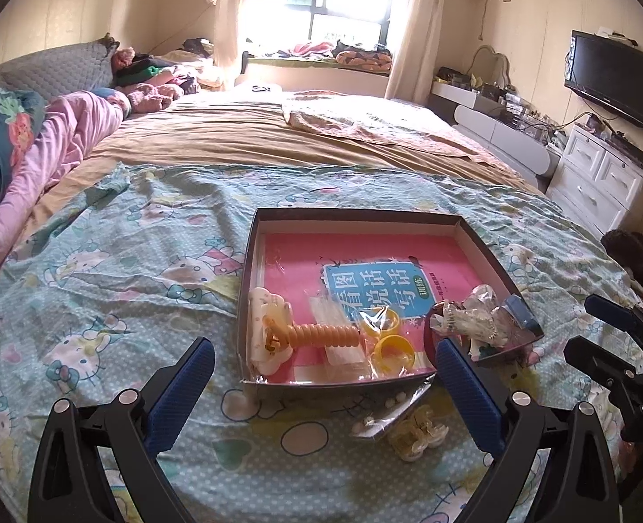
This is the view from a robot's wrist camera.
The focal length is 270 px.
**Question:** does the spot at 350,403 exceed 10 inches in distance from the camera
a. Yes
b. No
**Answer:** b

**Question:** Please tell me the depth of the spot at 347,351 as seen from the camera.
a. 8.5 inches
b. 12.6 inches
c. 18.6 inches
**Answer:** a

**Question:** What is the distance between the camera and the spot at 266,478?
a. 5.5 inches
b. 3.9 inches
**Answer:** a

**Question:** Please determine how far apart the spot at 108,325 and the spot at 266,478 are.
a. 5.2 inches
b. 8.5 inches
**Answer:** b

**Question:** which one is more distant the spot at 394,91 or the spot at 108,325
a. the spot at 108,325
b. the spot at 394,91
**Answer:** b

